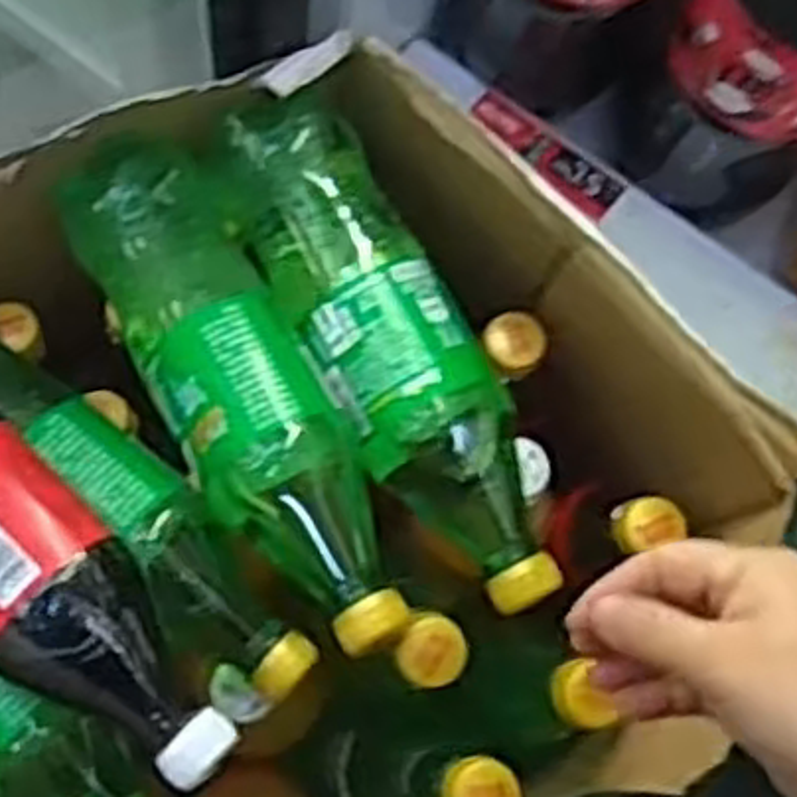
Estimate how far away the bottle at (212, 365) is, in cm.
57.4
